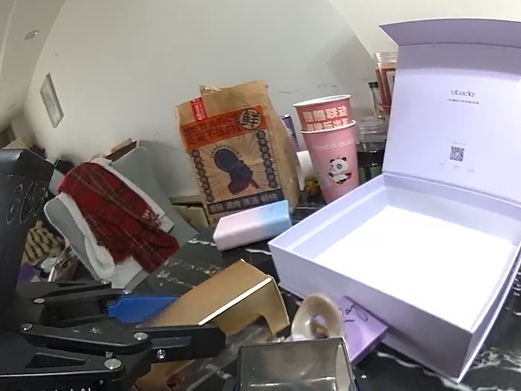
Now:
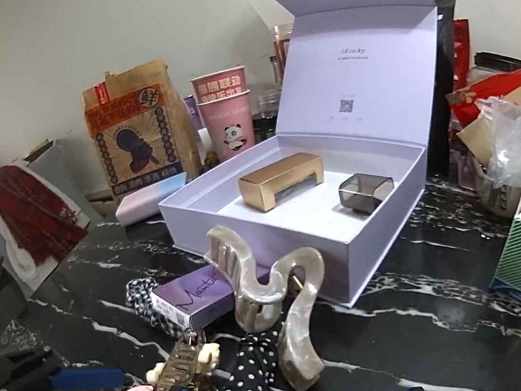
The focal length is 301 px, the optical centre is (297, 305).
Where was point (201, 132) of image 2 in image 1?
[300, 155]
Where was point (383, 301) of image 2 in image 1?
[487, 378]
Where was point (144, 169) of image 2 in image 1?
[243, 191]
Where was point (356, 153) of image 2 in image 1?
[466, 206]
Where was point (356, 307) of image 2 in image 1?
[462, 383]
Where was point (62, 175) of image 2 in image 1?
[146, 177]
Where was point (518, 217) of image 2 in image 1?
out of view
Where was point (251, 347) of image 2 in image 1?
out of view
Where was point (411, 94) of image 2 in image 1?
out of view
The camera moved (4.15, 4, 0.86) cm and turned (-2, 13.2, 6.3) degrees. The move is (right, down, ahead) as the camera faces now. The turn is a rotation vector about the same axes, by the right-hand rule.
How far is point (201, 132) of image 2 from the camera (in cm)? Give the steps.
Match in image 1: (300, 155)
Lens distortion: too large to triangulate
Depth by eye ≈ 50.5 cm
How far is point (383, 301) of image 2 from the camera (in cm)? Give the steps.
Match in image 1: (487, 378)
Lens distortion: too large to triangulate
Depth by eye ≈ 22.6 cm
